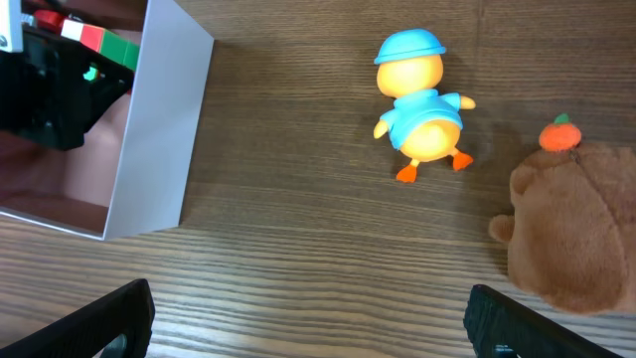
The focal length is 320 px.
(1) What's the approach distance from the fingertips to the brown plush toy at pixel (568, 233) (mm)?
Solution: 93 mm
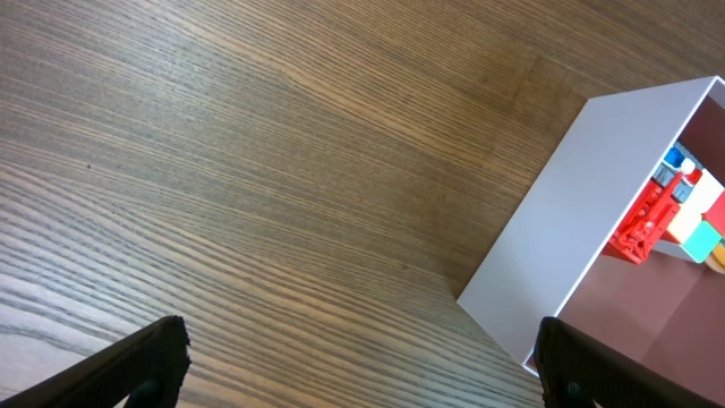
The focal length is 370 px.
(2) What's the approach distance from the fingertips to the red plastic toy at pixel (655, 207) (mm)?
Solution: 132 mm
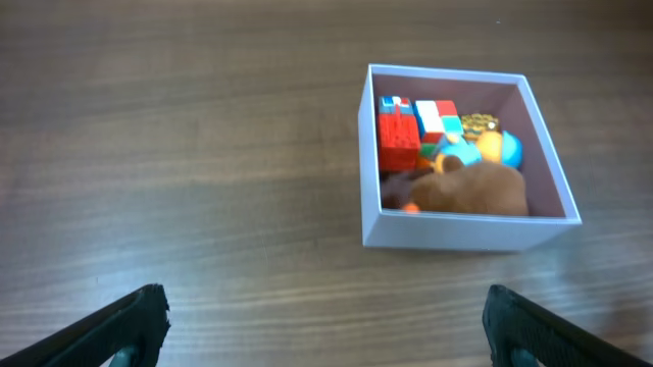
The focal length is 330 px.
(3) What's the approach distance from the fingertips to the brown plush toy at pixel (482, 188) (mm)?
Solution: 214 mm
